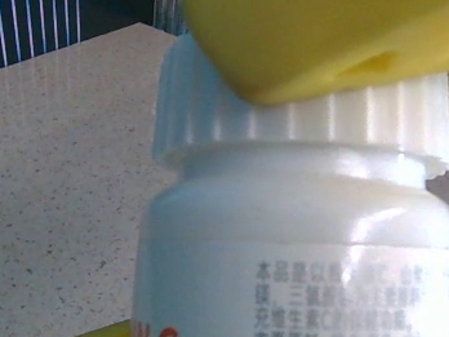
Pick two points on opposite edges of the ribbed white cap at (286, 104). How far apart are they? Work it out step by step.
True size: about 4.0 cm
Edges: (159, 97), (448, 113)
Size in pixels = sqrt((448 - 159)^2 + (113 - 97)^2) = 289 px
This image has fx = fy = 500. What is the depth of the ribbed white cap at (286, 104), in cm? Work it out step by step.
Distance = focal length * true size / size in pixels = 500 * 4.0 / 289 = 6.9 cm
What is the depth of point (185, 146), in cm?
6.5
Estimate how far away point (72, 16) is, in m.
0.626
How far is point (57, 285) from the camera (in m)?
0.333
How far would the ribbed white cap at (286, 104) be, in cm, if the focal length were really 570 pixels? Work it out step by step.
Distance = focal length * true size / size in pixels = 570 * 4.0 / 289 = 7.9 cm
